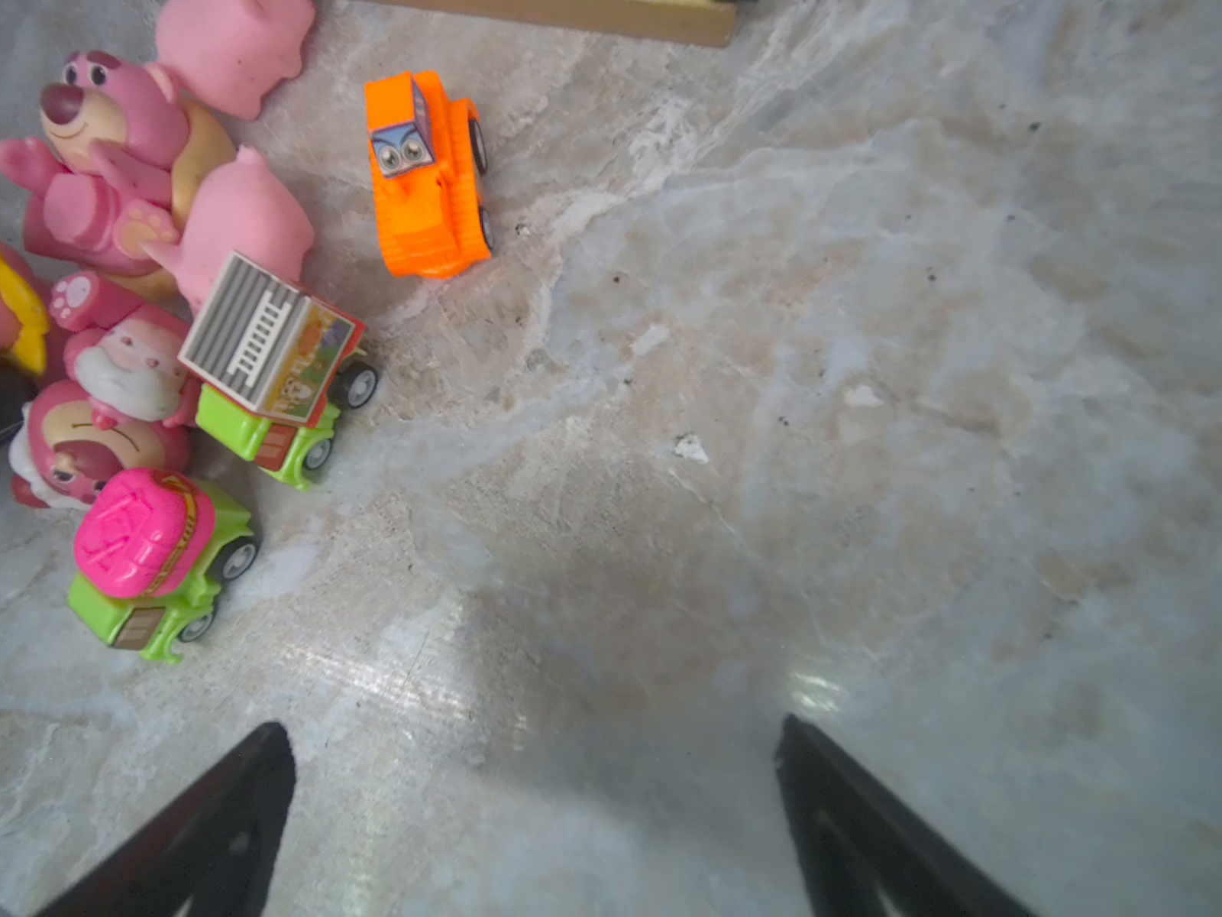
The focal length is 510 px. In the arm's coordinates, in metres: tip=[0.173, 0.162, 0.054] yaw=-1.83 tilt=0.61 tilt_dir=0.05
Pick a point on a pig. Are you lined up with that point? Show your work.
Pig: pixel (247, 218)
Where the gripper would land if it went straight down: (566, 678)
Gap right in the image ≈ -0.081 m
Gap up in the image ≈ 0.116 m
Image right, in the arm's axes = (cos(yaw), sin(yaw)) = (cos(-1.83), sin(-1.83)) = (-0.256, -0.967)
Image up, in the arm's axes = (-sin(yaw), cos(yaw)) = (0.967, -0.256)
Move = gap right * image right + gap up * image up = -0.081 * (-0.256, -0.967) + 0.116 * (0.967, -0.256) = (0.133, 0.049) m
Target = tip + move = (0.173, 0.162) + (0.133, 0.049) = (0.306, 0.211) m
Distance to move = sqrt(0.133^2 + 0.049^2) = 0.142 m
Lined up (within 0.02 m)? 0.142 >= 0.02, so no
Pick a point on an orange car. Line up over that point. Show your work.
Orange car: pixel (430, 160)
Where the gripper would land if it went straight down: (566, 678)
Gap right in the image ≈ -0.028 m
Gap up in the image ≈ 0.122 m
Image right, in the arm's axes = (cos(yaw), sin(yaw)) = (cos(-1.83), sin(-1.83)) = (-0.256, -0.967)
Image up, in the arm's axes = (-sin(yaw), cos(yaw)) = (0.967, -0.256)
Move = gap right * image right + gap up * image up = -0.028 * (-0.256, -0.967) + 0.122 * (0.967, -0.256) = (0.125, -0.004) m
Target = tip + move = (0.173, 0.162) + (0.125, -0.004) = (0.298, 0.158) m
Distance to move = sqrt(0.125^2 + (-0.004)^2) = 0.125 m
Lined up to begin with (within 0.02 m)? 0.125 >= 0.02, so no
